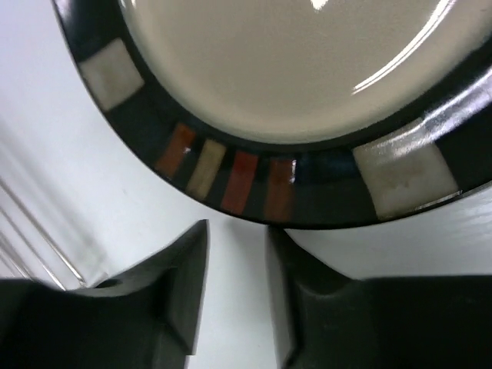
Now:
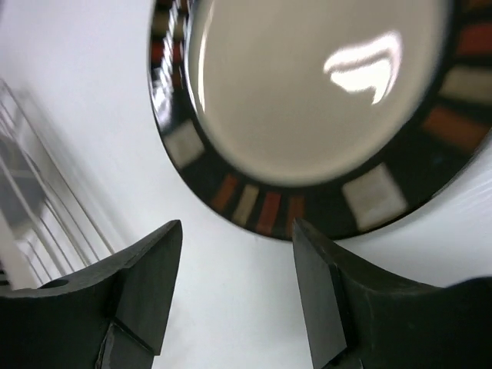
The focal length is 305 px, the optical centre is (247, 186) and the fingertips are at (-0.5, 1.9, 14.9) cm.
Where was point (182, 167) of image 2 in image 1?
[110, 109]
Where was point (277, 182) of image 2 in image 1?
[252, 135]
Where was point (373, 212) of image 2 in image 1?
[401, 192]
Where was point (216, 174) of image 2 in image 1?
[162, 121]
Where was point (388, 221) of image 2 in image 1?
[426, 206]
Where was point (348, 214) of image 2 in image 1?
[363, 193]
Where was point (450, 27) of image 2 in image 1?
out of view
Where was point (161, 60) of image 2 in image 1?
out of view
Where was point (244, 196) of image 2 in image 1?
[203, 157]
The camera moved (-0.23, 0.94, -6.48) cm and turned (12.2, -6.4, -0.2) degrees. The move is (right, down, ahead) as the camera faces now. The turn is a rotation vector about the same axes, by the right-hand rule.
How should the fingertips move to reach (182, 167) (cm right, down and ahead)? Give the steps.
In image 1: (110, 109)
Lens distortion: small
With the camera's turn undone = (110, 109) rotated by (-12.2, 6.4, 0.2) degrees = (153, 177)
Parallax in x = 153 - 182 = -29 px
Pixels from centre = 153 - 247 = -94 px
Depth = (focal length * move right - pixels from centre * move ahead) / parallax = (305 * (-0.23) - (-94) * (-6.48)) / (-29) = (-70.15 - 609.12) / (-29) = -679.27 / (-29) = 23.4 cm
Right of the camera = (x - centre x) * depth / focal length = (182 - 247) * 23.4 / 305 = -5.0 cm
Down from the camera = (y - centre y) * depth / focal length = (167 - 186) * 23.4 / 305 = -1.5 cm
From the fingertips = (right, down, depth) - fingertips = (-5.0, -1.5, 23.4) - (-0.5, 1.9, 14.9) = (-4.5, -3.4, 8.5) cm
If I closed now, would that point be between the fingertips? no
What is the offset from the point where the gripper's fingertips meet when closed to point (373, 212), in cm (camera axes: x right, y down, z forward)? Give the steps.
In image 1: (401, 192)
Lens distortion: small
With the camera's turn undone = (401, 192) rotated by (-12.2, 6.4, 0.2) degrees = (452, 262)
Parallax in x = 452 - 373 = 79 px
Pixels from centre = 452 - 247 = 205 px
Depth = (focal length * move right - pixels from centre * move ahead) / parallax = (305 * (-0.23) - 205 * (-6.48)) / 79 = (-70.15 - (-1328.4)) / 79 = 1258.25 / 79 = 15.9 cm
Right of the camera = (x - centre x) * depth / focal length = (373 - 247) * 15.9 / 305 = 6.6 cm
Down from the camera = (y - centre y) * depth / focal length = (212 - 186) * 15.9 / 305 = 1.4 cm
From the fingertips = (right, down, depth) - fingertips = (6.6, 1.4, 15.9) - (-0.5, 1.9, 14.9) = (7.1, -0.5, 1.0) cm
If I closed now, would that point be between the fingertips? no
